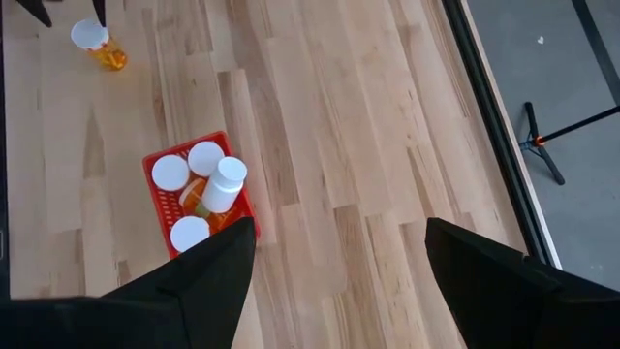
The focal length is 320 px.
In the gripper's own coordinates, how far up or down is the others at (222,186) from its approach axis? Down by 8.9 cm
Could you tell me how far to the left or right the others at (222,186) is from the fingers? Left by 12.1 cm
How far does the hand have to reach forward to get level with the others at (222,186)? Around 25.1 cm
